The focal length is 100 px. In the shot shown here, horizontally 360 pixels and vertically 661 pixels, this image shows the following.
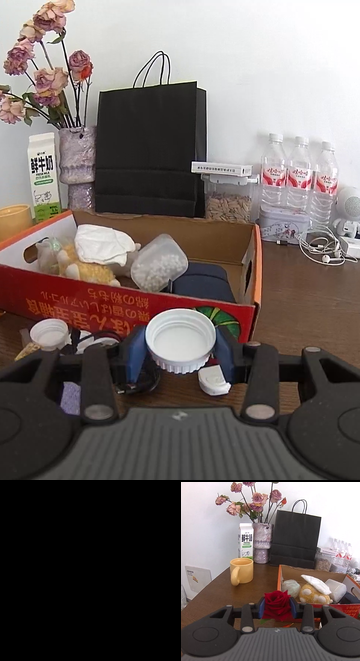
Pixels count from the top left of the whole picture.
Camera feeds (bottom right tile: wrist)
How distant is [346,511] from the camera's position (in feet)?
1.60

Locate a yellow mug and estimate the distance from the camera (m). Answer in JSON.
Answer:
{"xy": [242, 572], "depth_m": 0.367}

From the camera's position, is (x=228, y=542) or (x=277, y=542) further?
(x=228, y=542)

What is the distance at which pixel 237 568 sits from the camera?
1.138ft

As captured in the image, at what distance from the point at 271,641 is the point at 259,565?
1.775ft

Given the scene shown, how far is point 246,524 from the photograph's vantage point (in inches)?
20.02

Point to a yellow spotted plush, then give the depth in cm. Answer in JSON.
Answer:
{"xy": [314, 595], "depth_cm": 27.1}

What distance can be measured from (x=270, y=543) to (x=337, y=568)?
425mm

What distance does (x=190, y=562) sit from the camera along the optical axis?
832 millimetres

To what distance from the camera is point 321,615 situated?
3.32 inches

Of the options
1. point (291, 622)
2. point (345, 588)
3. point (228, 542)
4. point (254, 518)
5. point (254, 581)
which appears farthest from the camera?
point (228, 542)

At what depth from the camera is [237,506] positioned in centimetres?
40.7

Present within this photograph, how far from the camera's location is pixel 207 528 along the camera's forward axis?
680mm

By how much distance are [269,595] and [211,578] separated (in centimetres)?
90.4

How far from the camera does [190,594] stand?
101.5cm

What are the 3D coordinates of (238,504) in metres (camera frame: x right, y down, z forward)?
(-0.166, -0.333, 0.415)

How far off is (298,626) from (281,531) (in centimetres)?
47.1

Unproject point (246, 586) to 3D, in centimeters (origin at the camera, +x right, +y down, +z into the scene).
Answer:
(-8.9, 5.5, 37.8)

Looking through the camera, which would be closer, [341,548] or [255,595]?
[255,595]
